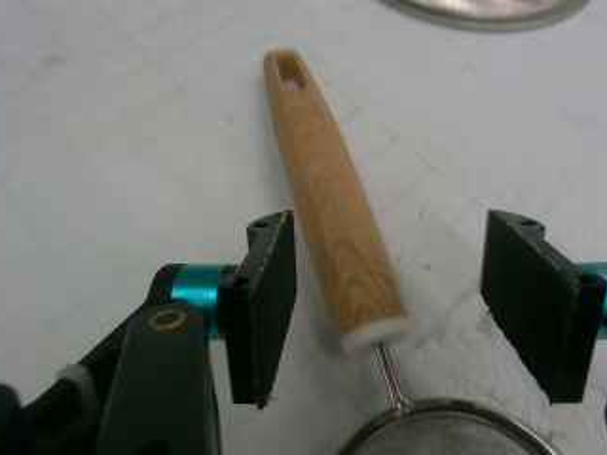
What's the grasp width for the handle located at (334, 213)?
Options: 2.1cm | 4.4cm

2.1cm

Distance of the handle located at (334, 213) from the lens?
Options: 6.5cm | 3.4cm | 23.7cm | 12.4cm

12.4cm

